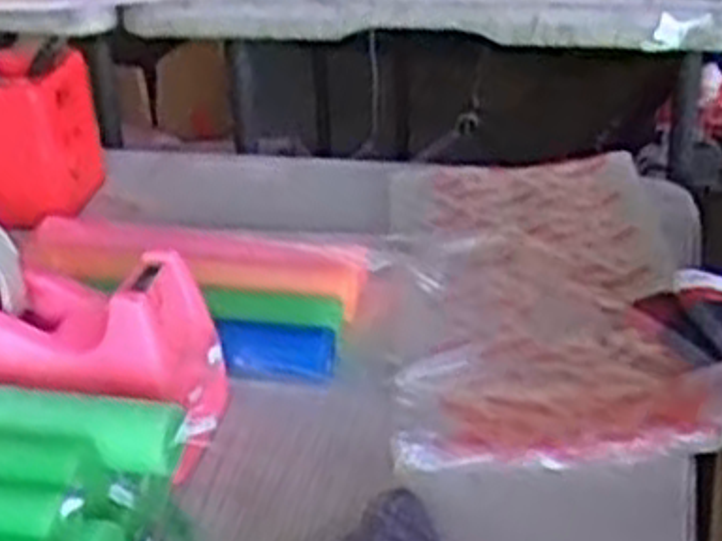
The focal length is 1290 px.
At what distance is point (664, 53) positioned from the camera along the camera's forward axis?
3.889 ft

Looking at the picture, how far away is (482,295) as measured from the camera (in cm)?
68.1

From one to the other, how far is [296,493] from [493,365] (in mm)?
128

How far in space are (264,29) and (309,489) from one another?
645 millimetres

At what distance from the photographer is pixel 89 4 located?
1203 mm

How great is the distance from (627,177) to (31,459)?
446 mm

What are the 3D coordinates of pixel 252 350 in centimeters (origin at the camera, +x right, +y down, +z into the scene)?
(-5.3, 3.9, 63.2)

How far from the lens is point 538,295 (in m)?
0.690

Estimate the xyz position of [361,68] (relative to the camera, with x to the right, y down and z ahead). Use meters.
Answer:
(0.001, -0.331, 2.109)

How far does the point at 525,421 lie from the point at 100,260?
0.280 metres

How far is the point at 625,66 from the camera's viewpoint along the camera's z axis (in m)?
1.234

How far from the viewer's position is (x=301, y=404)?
0.620 meters

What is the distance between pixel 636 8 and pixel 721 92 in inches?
10.56

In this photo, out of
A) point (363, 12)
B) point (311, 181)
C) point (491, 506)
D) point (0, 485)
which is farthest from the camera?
point (363, 12)

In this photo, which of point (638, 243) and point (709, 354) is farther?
point (638, 243)

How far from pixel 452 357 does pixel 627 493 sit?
0.377ft

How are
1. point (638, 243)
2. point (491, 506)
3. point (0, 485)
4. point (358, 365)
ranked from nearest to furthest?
1. point (0, 485)
2. point (491, 506)
3. point (358, 365)
4. point (638, 243)

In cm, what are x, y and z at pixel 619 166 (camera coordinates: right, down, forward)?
(16.3, -6.6, 82.1)

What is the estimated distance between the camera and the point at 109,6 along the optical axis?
3.920 feet

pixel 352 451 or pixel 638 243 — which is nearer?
pixel 352 451

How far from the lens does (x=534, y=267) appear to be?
71.4 centimetres

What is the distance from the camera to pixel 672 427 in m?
0.576
